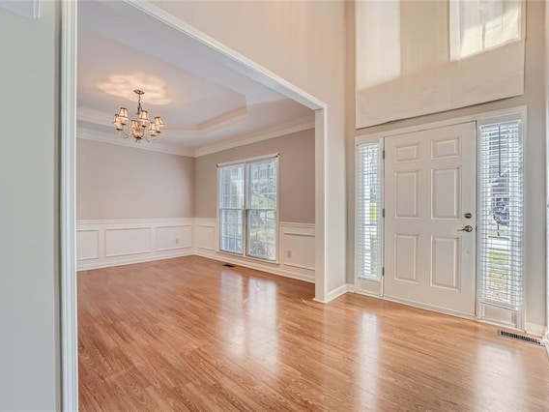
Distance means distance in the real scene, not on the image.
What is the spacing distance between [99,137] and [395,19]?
5075 mm

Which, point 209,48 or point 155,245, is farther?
point 155,245

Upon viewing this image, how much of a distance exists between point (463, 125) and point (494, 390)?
7.64ft

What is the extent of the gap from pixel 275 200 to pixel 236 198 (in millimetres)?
1117

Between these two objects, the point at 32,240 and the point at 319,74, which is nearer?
the point at 32,240

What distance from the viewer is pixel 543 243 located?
2404 mm

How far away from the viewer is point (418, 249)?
10.3ft

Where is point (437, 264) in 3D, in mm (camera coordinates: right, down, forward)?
(1767, 636, 3007)

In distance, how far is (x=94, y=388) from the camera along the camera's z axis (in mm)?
1680

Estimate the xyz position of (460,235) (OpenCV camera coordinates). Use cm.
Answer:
(191, 30, 286)

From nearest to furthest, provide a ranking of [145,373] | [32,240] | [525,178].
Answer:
1. [32,240]
2. [145,373]
3. [525,178]

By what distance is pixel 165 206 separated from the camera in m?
5.97

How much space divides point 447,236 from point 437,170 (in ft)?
2.33

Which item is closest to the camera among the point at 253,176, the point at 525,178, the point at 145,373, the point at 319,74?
the point at 145,373

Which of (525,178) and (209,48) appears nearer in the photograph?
(209,48)

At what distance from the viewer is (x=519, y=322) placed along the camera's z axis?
2.54 m

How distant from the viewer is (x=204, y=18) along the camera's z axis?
1.96 metres

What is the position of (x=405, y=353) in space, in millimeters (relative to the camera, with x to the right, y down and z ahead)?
(1008, 1138, 2129)

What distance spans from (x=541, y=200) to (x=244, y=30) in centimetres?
295

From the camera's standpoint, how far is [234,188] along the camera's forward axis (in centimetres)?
558

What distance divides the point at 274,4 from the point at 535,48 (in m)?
2.38

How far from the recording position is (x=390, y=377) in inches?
72.1

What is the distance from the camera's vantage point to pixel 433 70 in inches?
119
